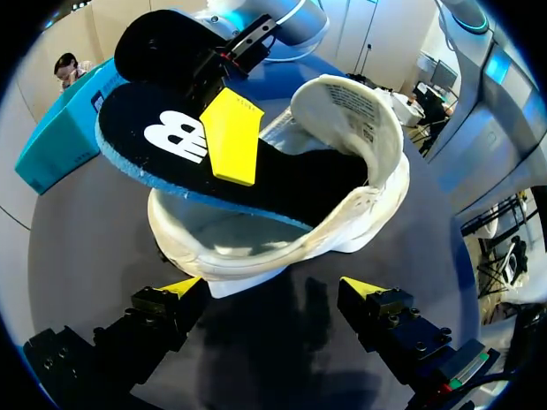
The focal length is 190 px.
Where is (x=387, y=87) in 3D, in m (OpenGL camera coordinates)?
(1.573, 1.632, -1.852)

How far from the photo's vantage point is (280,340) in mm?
149

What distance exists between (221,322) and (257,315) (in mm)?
38

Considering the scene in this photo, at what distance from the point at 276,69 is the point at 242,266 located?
19.38 inches

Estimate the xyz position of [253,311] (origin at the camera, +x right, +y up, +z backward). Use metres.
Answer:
(-0.020, -0.105, -0.162)

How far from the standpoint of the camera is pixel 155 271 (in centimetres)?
16.9

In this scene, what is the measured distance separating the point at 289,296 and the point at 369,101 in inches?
6.93

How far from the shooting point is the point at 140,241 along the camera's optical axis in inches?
7.19

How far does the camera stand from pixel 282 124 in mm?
125

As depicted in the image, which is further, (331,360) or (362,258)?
(362,258)

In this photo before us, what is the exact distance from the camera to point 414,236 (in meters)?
0.209

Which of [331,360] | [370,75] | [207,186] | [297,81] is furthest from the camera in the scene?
[370,75]

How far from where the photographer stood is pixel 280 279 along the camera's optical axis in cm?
17.9

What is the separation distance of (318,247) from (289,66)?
51.0 centimetres

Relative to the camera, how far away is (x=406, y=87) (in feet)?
5.674

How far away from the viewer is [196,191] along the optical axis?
2.38 inches

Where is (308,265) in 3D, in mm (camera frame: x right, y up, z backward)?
(37, -64, -187)

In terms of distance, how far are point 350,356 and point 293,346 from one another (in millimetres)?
67

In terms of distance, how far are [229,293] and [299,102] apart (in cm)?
17.4

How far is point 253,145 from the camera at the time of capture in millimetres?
78

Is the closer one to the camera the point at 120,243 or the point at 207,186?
the point at 207,186

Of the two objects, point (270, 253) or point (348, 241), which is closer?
point (270, 253)

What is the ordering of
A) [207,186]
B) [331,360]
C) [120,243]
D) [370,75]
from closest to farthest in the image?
[207,186]
[331,360]
[120,243]
[370,75]
